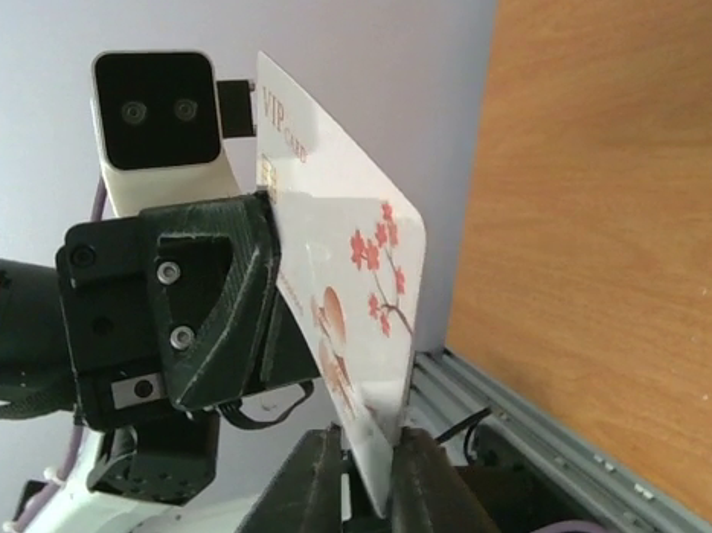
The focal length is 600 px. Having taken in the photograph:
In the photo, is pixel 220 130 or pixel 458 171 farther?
pixel 458 171

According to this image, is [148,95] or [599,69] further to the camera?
[599,69]

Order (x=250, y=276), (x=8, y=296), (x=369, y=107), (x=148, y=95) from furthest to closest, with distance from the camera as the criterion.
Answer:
1. (x=369, y=107)
2. (x=8, y=296)
3. (x=148, y=95)
4. (x=250, y=276)

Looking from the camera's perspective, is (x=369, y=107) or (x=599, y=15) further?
(x=369, y=107)

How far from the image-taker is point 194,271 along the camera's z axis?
7.43 inches

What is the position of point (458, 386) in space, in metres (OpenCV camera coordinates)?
(0.109, 0.127, 0.640)

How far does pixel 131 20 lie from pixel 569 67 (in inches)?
18.19

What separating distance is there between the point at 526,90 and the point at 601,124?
0.457 feet

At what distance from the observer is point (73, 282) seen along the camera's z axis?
192 mm

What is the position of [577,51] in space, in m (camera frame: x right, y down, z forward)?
(0.189, -0.184, 0.502)

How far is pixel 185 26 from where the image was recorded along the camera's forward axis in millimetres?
663

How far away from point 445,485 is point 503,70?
24.80 inches

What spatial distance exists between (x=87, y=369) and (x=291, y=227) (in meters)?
0.106

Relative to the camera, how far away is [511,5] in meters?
0.633

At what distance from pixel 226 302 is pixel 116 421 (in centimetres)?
7.5

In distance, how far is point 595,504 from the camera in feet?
1.346

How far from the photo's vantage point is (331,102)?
2.344 feet

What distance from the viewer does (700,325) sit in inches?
13.67

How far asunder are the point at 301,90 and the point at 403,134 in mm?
643

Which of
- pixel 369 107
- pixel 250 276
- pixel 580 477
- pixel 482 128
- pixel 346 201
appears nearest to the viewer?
pixel 346 201

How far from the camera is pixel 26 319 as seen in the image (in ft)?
0.832

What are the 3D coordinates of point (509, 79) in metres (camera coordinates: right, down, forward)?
(0.162, -0.197, 0.623)

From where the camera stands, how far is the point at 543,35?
22.06 inches
